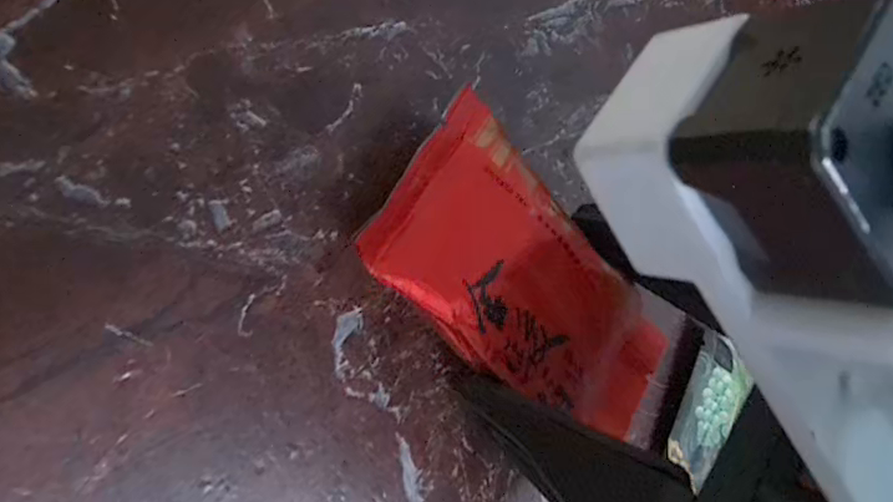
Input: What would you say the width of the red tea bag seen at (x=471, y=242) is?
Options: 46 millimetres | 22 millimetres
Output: 46 millimetres
